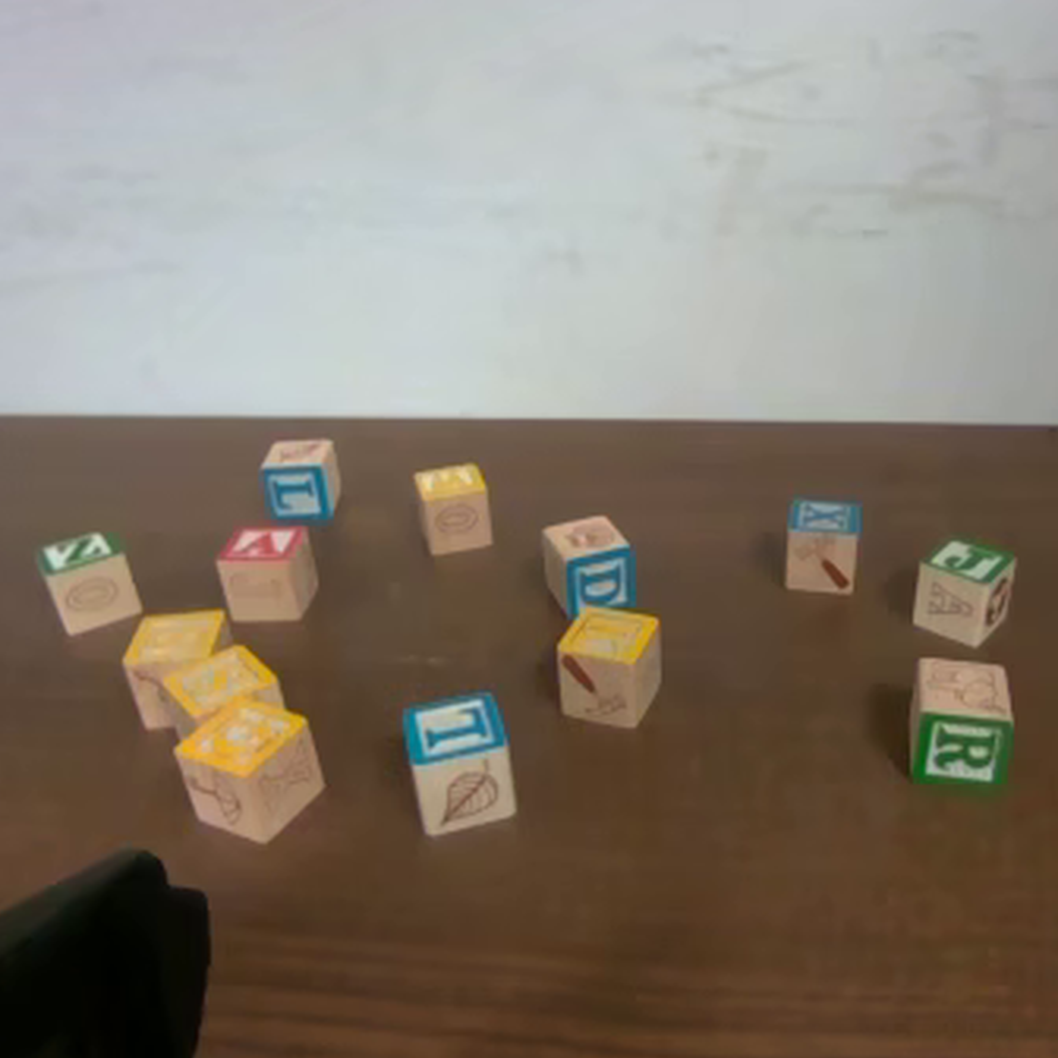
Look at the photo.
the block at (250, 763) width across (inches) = 1.6
